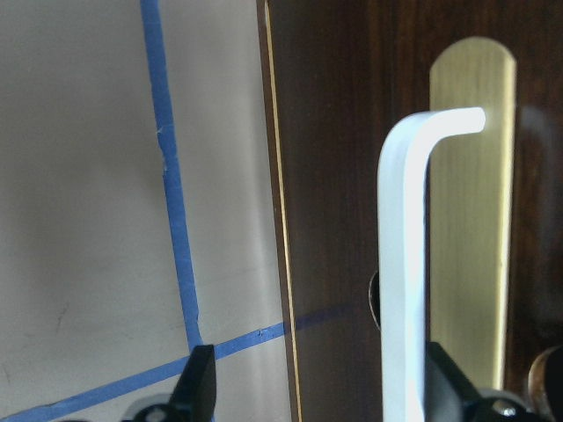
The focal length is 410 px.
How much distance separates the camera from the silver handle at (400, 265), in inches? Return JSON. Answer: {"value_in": 5.2}
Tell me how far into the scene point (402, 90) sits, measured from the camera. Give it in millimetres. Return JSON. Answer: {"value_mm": 155}
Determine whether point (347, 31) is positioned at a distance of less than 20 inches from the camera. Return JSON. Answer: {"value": true}
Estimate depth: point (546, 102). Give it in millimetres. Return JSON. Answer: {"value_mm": 114}
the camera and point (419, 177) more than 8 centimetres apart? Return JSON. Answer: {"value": true}
